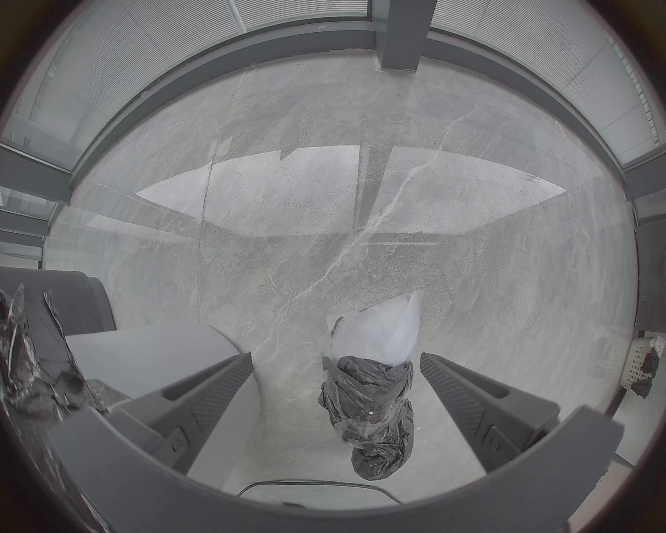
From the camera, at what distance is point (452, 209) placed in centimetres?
18.2

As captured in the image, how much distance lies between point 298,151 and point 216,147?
0.138m

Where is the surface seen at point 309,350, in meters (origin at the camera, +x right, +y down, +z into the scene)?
(-0.026, 0.093, 0.189)

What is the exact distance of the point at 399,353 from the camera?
123mm

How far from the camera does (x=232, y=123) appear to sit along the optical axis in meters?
0.213

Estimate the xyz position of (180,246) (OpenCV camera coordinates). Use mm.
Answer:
(-215, -28, 207)

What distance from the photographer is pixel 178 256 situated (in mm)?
207

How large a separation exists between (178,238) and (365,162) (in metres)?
0.273

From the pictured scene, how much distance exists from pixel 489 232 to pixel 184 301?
1.352ft

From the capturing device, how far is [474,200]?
0.179 meters

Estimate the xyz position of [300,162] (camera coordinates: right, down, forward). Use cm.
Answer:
(-3.9, -12.6, 19.8)

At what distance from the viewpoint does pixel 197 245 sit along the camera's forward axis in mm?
205

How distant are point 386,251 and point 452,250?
0.079 metres

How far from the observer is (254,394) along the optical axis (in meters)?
0.180

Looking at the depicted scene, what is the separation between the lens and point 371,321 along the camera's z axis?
0.452 feet

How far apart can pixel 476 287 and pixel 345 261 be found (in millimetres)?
159

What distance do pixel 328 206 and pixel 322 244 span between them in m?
0.043

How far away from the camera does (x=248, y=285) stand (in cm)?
19.8
